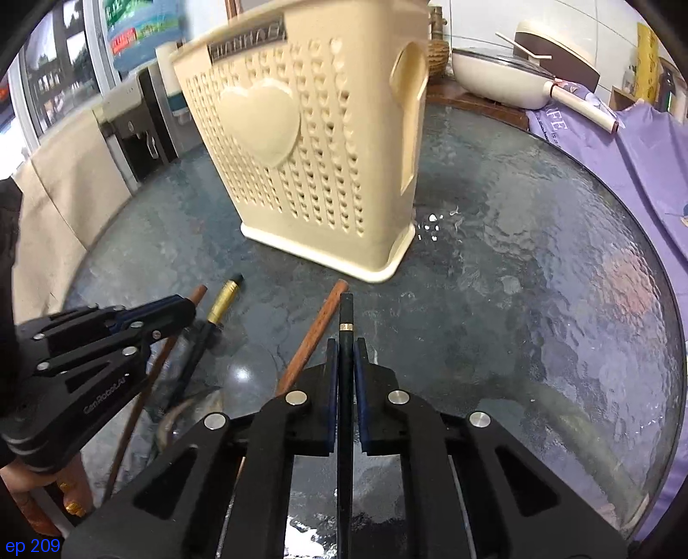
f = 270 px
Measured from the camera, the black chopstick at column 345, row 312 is 0.136 meters away.
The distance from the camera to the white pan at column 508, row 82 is 0.377 meters.
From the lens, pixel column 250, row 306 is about 0.165 meters away.
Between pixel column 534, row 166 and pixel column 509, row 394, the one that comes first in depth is pixel column 509, row 394.
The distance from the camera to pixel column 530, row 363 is 0.120 meters.
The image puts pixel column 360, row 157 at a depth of 0.102 meters.
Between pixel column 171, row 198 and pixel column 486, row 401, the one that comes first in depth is pixel column 486, row 401.
